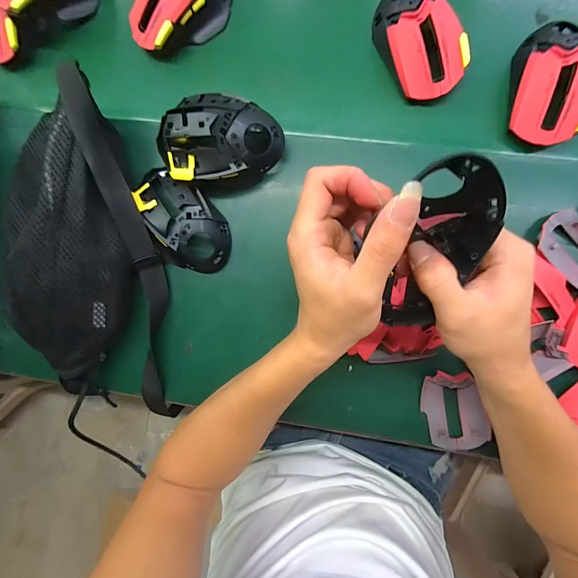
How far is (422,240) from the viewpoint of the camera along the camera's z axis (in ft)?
0.705

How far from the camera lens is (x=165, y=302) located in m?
0.341

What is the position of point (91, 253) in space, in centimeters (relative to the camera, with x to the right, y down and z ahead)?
(-18.2, -3.3, 29.5)

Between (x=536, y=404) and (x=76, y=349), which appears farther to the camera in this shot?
(x=76, y=349)

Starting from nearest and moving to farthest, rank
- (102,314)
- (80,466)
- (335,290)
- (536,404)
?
1. (335,290)
2. (536,404)
3. (102,314)
4. (80,466)

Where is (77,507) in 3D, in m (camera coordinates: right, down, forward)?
(-0.710, 0.735, 1.080)

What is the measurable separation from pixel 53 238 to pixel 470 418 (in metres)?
0.426

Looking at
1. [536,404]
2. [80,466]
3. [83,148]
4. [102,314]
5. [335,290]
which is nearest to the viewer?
[335,290]

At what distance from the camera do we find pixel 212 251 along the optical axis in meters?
0.323

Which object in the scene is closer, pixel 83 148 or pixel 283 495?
pixel 83 148

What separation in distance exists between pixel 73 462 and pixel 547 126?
1.405m

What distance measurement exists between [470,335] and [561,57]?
280 mm

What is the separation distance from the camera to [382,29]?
1.033 feet

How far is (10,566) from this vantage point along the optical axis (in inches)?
41.18

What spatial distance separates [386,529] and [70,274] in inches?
16.37

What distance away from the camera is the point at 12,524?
3.457 ft

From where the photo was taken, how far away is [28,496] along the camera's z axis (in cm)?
105.9

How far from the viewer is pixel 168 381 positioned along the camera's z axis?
34.9 centimetres

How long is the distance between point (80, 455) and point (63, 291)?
3.530 ft

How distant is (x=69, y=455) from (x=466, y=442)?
1220 millimetres

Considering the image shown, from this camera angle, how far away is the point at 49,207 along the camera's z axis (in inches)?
10.99

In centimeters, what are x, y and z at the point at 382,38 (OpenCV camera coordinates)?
(9.2, -24.9, 31.8)

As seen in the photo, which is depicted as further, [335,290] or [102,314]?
[102,314]
